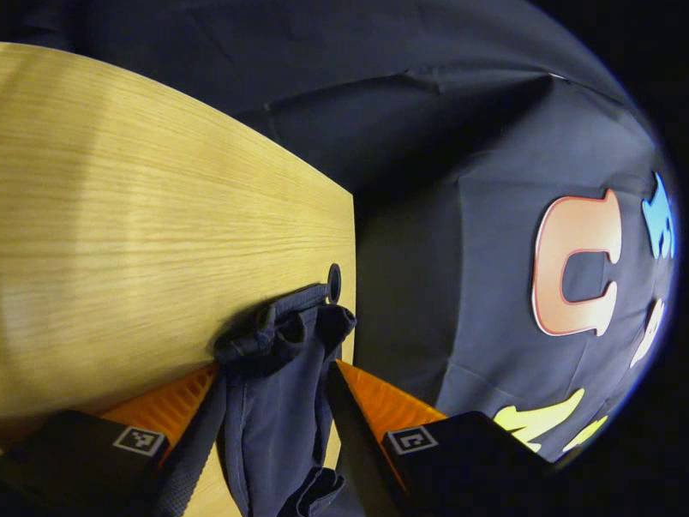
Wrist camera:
| relative depth the spot at pixel column 365, row 266 wrt the spot at pixel column 281, row 268 | 10.7 inches |
| straight-line distance the spot at pixel column 365, row 266 to the spot at pixel column 224, row 105 | 16.6 inches |
| depth at the spot at pixel column 436, row 279 | 16.5 inches |
